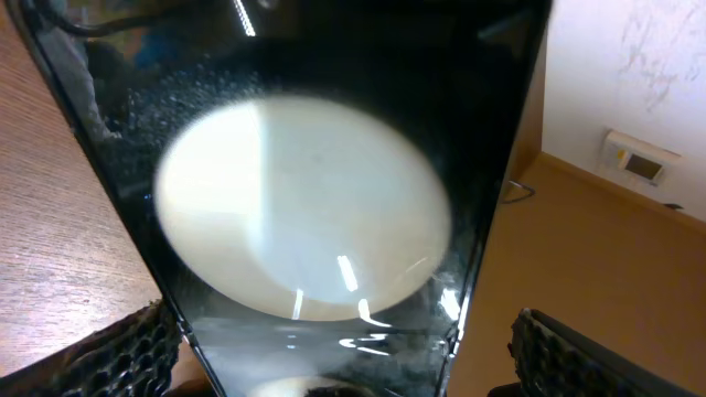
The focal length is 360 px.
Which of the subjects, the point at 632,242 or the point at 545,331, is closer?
the point at 545,331

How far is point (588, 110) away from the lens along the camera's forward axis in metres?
0.708

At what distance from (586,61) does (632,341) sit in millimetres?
600

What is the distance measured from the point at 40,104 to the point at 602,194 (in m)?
1.069

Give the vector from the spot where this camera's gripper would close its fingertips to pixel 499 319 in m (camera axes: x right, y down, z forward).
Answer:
(0.362, 0.264, 0.789)

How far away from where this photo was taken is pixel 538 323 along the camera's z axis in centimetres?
8.8

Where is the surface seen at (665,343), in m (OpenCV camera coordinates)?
(0.650, 0.301, 0.739)

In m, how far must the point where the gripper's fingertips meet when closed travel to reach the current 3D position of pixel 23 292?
0.269

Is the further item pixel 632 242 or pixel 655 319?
pixel 632 242

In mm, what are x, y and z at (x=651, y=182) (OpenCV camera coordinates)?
(639, -36, 761)

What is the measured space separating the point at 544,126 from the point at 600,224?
0.280 meters

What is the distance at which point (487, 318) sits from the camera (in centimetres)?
89.8

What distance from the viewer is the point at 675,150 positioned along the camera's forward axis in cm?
64.3

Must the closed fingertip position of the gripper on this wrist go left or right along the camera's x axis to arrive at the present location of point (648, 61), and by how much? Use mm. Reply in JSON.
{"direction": "right", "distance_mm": 434}

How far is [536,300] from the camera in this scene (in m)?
0.866

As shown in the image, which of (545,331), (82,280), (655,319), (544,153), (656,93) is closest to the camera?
(545,331)

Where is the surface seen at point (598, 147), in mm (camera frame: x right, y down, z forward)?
(545, -116, 790)

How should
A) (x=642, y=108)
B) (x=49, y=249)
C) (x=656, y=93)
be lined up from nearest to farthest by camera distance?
1. (x=49, y=249)
2. (x=656, y=93)
3. (x=642, y=108)

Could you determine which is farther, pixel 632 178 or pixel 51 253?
pixel 632 178

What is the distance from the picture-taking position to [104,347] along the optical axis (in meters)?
0.068

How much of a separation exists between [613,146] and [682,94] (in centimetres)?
20.2

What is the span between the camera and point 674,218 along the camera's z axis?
81.6cm

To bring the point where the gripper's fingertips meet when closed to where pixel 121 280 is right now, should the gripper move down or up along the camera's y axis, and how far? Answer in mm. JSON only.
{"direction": "down", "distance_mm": 33}

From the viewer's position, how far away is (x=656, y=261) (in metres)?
0.797

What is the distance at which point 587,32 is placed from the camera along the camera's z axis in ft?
1.801

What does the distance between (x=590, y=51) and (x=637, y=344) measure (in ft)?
2.035

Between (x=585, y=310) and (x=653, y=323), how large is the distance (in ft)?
0.406
